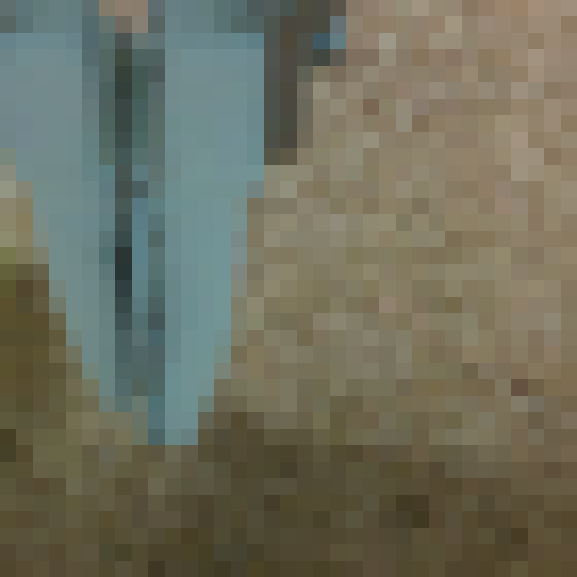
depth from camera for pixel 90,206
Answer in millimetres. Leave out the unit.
162
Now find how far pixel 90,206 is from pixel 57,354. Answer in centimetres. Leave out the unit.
5.7
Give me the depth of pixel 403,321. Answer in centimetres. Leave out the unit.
21.9
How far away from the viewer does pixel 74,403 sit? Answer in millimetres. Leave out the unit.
211
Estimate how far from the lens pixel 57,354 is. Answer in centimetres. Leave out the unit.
21.6
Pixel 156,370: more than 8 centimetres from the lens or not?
Yep
